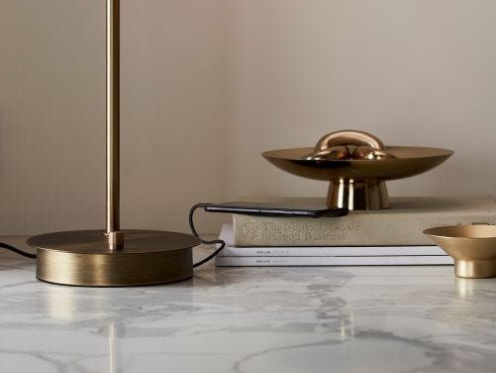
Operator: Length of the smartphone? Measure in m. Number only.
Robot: 0.15
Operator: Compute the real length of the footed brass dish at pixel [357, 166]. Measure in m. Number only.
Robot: 0.18
